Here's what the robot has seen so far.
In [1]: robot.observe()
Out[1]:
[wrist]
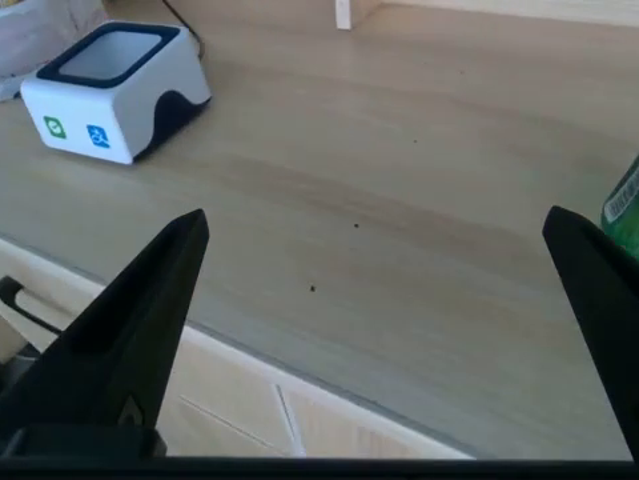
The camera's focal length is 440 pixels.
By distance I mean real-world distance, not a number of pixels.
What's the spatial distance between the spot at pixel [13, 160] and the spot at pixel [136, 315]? 37 centimetres
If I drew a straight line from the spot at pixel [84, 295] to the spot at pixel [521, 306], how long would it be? 27 centimetres
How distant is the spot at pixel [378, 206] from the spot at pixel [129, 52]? 24 centimetres
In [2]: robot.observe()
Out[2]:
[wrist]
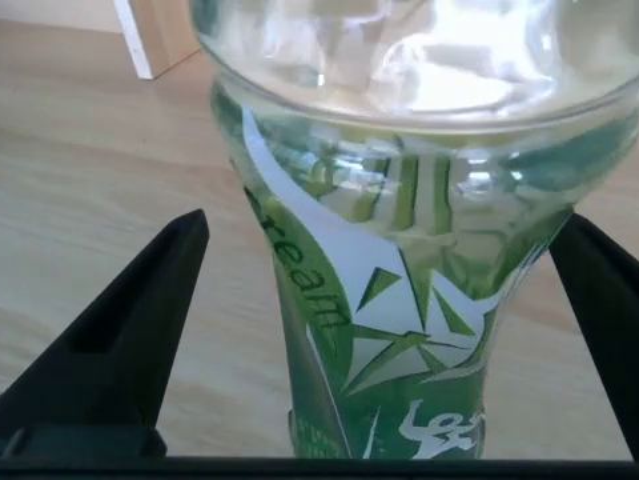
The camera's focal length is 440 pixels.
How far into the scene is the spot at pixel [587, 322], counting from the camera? 9 centimetres
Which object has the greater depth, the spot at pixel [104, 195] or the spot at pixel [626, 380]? the spot at pixel [104, 195]
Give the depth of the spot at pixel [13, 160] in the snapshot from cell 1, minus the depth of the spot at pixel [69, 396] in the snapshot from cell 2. 31 centimetres
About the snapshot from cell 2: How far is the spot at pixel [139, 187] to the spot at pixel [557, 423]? 29 centimetres
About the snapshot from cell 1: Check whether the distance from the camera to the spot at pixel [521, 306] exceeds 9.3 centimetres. yes
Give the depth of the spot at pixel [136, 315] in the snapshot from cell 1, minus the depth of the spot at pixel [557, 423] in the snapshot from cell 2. -9 centimetres
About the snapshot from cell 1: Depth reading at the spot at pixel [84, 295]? 29 centimetres
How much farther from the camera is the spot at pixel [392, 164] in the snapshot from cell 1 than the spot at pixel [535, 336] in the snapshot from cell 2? 12 centimetres
